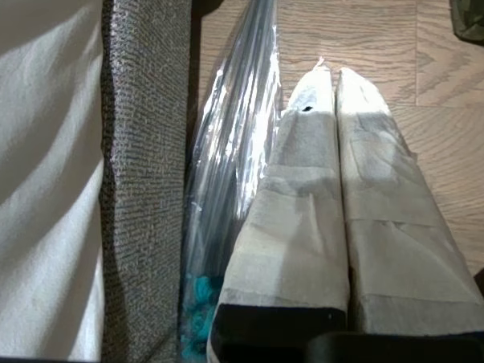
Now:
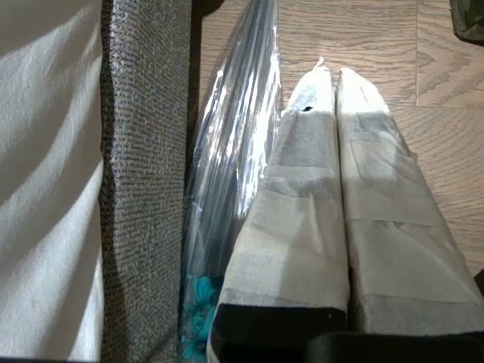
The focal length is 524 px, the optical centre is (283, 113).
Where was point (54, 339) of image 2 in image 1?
[55, 338]
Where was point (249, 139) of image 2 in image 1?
[248, 138]
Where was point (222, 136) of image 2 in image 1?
[222, 135]
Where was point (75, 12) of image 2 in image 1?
[76, 10]
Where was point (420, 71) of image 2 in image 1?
[420, 71]
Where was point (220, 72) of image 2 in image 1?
[219, 71]
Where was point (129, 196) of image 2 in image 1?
[129, 195]
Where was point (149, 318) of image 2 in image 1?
[149, 317]
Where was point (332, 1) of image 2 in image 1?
[332, 0]
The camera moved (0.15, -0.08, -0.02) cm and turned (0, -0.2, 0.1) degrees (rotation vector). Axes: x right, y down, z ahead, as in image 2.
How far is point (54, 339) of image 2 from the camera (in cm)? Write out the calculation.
Match in image 1: (55, 338)
Lens distortion: small
With the camera's turn undone = (55, 338) rotated by (0, 0.2, -0.1) degrees = (58, 338)
Shift in x = 58 - 54 = 4 px, too small to triangulate
Depth by eye: about 23.8 cm
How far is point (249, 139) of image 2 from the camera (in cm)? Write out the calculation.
Match in image 1: (248, 138)
Lens distortion: small
With the camera's turn undone = (248, 138) rotated by (0, 0.2, -0.1) degrees = (250, 138)
Shift in x = 250 - 249 = 1 px, too small to triangulate
Depth by eye: about 60.3 cm
